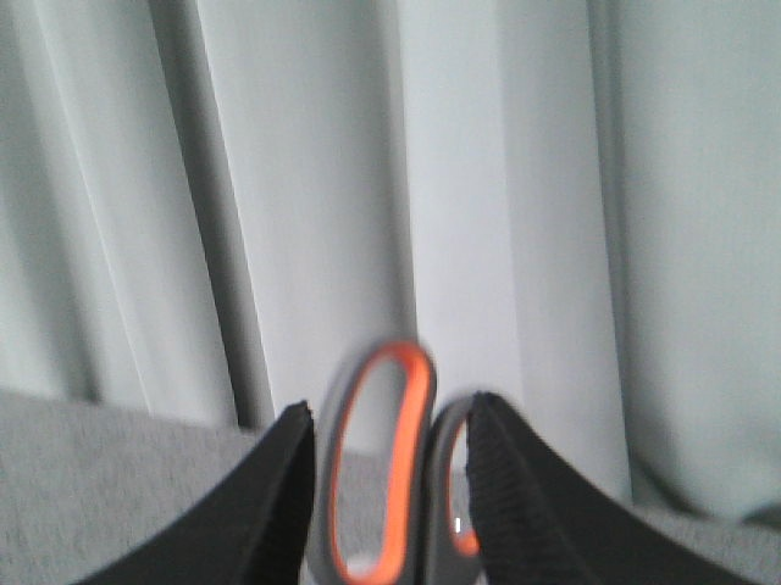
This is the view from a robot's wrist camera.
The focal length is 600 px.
(1) Which way is the scissors from the hand, and how far along each of the hand's axes in m?
Solution: 0.01 meters right / 0.06 meters down / 0.04 meters forward
